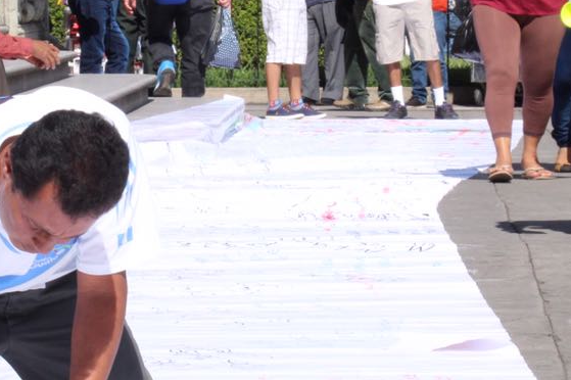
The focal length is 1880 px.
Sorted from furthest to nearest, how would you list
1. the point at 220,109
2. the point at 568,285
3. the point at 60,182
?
1. the point at 220,109
2. the point at 568,285
3. the point at 60,182

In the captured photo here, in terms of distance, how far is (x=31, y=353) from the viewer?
4137 mm

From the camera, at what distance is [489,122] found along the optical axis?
385 inches

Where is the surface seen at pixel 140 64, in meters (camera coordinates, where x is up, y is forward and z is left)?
(1.22, 18.26, 1.41)

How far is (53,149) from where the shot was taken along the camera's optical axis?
3254 mm

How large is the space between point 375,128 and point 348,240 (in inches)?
219

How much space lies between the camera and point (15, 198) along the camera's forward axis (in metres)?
3.33

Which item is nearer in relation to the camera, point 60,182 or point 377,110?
point 60,182

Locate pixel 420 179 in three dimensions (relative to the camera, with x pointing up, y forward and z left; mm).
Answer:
(55, 9667, -685)

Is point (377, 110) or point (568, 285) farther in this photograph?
point (377, 110)

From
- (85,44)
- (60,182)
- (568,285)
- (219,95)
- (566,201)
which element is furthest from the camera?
(219,95)

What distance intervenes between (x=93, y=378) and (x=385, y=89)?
474 inches

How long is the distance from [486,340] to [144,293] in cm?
139

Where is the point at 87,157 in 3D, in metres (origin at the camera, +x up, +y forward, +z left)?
(0.06, 3.26, 0.34)

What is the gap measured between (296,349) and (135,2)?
9.79m

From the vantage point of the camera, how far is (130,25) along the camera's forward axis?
53.2 ft

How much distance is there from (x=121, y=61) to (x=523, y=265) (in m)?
9.21

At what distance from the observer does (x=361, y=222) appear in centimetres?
815

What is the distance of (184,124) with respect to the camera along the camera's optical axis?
11387mm

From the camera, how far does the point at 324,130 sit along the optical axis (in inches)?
511

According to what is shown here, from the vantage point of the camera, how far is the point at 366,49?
53.7ft

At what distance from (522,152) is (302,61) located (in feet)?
13.7

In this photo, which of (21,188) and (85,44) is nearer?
(21,188)
